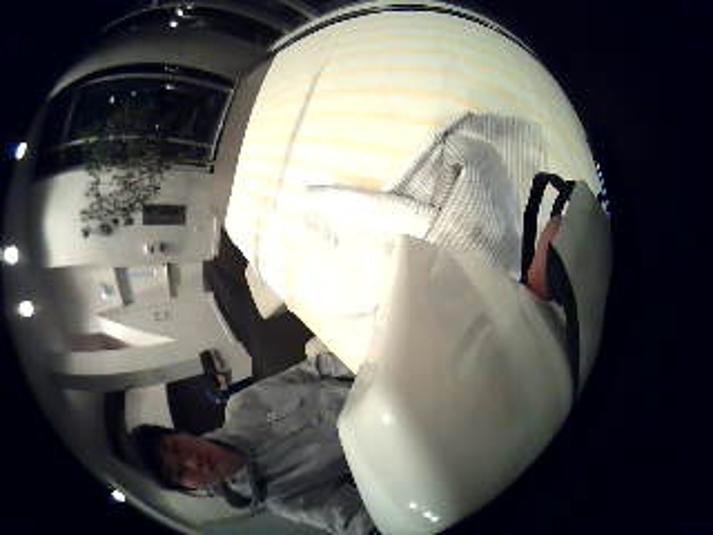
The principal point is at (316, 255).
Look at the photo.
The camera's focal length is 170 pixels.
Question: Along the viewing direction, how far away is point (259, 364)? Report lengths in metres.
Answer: 2.2

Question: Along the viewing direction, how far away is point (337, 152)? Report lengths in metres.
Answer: 0.3

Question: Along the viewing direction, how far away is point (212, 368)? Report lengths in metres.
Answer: 2.0

